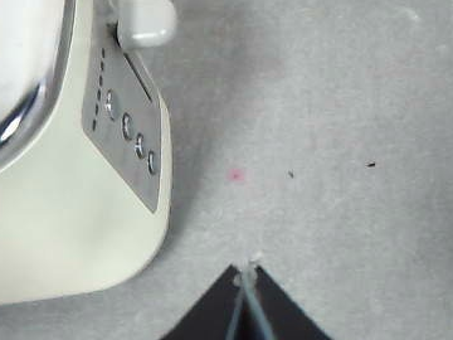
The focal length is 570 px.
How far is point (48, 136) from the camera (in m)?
0.215
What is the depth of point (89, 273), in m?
0.313
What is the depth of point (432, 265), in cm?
33.9
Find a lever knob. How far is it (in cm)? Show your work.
Position in the image: (146, 20)
Endpoints: (117, 23), (176, 23)
Span in pixels = 176 − 117 = 59 px
Physical span ≈ 2.9 cm
Distance from the camera = focal length × physical span / span in pixels = 570 × 2.9 / 59 = 28.0 cm
